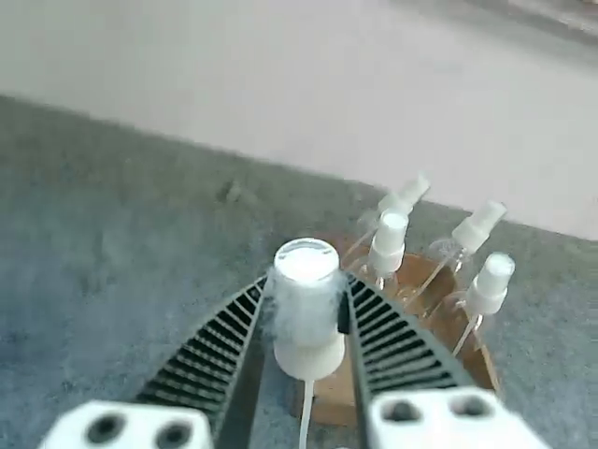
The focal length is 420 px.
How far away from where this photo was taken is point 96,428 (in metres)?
0.074

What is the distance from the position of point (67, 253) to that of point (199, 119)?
208 mm

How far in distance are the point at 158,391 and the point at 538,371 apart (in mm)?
417

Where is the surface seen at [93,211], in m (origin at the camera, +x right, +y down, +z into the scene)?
(-0.189, -0.011, 0.392)

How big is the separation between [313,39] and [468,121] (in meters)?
0.198

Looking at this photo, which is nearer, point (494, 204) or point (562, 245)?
point (494, 204)

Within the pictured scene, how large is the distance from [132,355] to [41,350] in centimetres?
6.0

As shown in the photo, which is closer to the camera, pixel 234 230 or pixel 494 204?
pixel 494 204

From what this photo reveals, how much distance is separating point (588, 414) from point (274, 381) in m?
0.290

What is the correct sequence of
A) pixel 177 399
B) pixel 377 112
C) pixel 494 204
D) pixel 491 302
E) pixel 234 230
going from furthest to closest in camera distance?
1. pixel 377 112
2. pixel 234 230
3. pixel 494 204
4. pixel 491 302
5. pixel 177 399

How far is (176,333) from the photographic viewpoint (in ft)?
1.089

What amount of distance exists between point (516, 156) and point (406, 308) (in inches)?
9.70

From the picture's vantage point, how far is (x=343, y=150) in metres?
0.506

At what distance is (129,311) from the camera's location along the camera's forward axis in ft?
1.097

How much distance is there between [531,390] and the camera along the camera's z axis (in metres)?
0.383

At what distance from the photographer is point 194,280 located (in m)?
0.370

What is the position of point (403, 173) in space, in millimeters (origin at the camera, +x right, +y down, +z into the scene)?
(130, -63, 527)

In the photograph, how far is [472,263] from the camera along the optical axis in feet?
1.610

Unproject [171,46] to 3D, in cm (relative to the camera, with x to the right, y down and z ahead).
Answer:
(-13.0, -18.1, 43.3)

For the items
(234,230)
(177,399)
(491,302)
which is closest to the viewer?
(177,399)

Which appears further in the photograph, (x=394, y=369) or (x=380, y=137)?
(x=380, y=137)

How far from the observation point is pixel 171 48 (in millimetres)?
433

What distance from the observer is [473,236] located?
32.1cm
